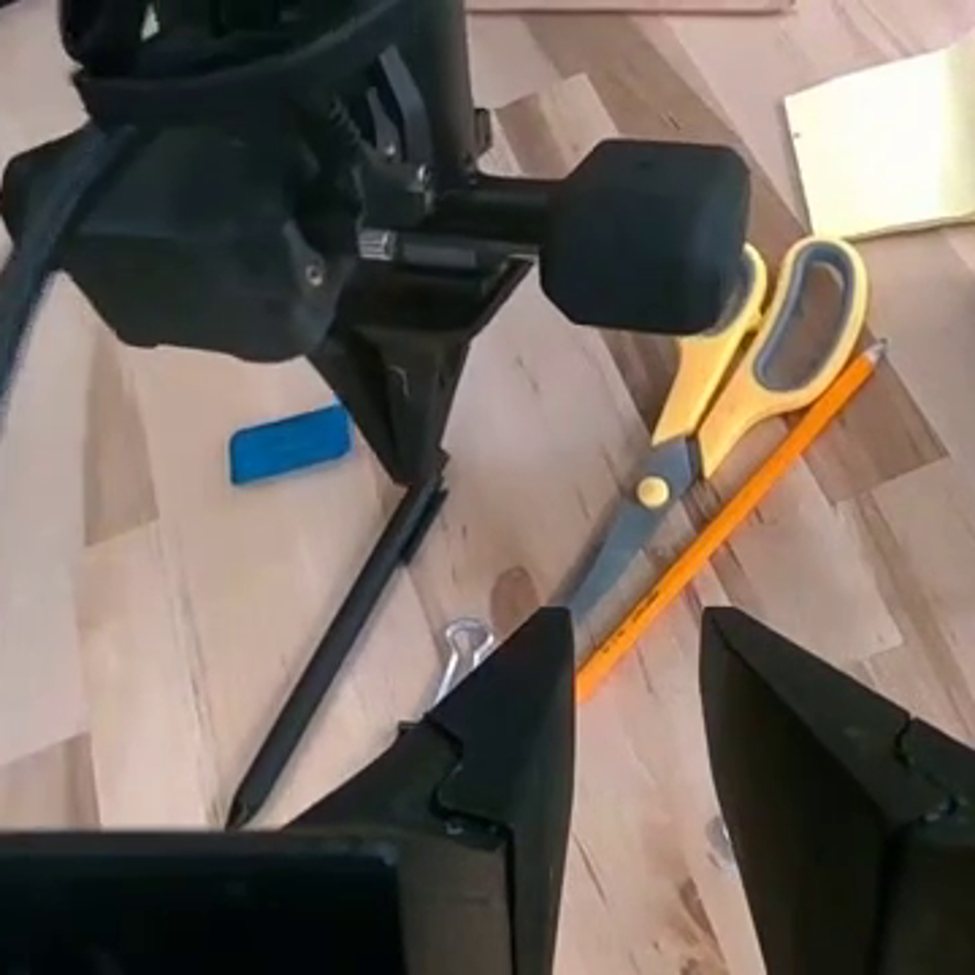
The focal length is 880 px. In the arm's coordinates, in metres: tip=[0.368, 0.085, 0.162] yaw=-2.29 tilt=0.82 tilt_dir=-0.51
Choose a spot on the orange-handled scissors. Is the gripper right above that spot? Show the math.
Orange-handled scissors: at (713, 380)
Going straight down, the gripper lands at: (728, 788)
Gap right in the image ≈ 0.006 m
Gap up in the image ≈ 0.133 m
Image right, in the arm's axes = (cos(yaw), sin(yaw)) = (cos(-2.29), sin(-2.29)) = (-0.659, -0.752)
Image up, in the arm's axes = (-sin(yaw), cos(yaw)) = (0.752, -0.659)
Move = gap right × image right + gap up × image up = 0.006 × (-0.659, -0.752) + 0.133 × (0.752, -0.659) = (0.096, -0.092) m
Goal = tip + move = (0.368, 0.085) + (0.096, -0.092) = (0.464, -0.007) m
Distance to move = √(0.096² + (-0.092)²) = 0.133 m
Lined up (within 0.02 m)? 0.133 ≥ 0.02, so no
